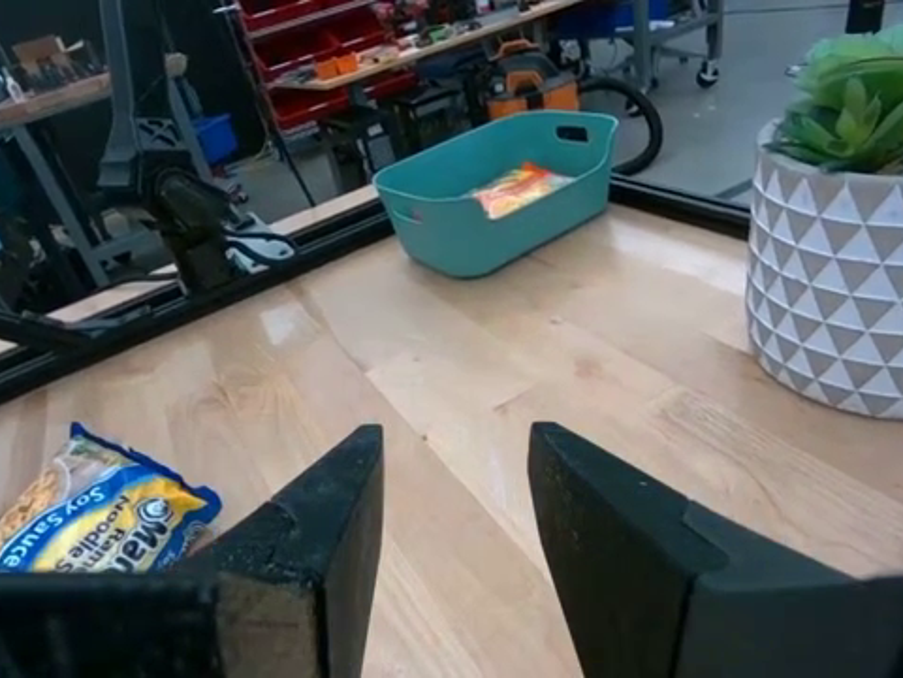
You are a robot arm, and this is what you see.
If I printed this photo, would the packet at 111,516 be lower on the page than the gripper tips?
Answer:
Yes
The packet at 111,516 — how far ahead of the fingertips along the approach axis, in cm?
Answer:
About 16.3 cm
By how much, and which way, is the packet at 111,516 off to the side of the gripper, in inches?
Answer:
6.2 in to the left
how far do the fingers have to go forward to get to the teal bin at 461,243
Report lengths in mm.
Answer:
About 395 mm
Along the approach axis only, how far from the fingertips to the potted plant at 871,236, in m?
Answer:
About 0.152 m
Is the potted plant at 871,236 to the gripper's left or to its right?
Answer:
Right
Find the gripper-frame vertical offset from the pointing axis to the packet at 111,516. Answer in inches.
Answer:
5.4 in down
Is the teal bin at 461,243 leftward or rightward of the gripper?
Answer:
Right
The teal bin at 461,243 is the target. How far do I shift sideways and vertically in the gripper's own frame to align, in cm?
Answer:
4.2 cm to the right, 4.4 cm down
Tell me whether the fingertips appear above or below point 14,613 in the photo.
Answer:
Above
